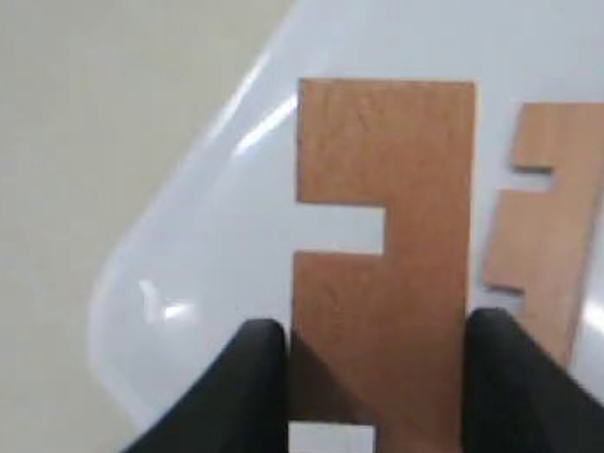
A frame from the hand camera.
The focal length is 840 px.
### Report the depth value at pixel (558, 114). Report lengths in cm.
22.1 cm.

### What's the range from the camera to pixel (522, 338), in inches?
4.2 in.

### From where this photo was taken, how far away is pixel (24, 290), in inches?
12.1 in.

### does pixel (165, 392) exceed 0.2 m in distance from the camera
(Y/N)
Y.

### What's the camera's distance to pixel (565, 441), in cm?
8.1 cm.

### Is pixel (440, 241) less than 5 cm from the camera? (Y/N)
N.

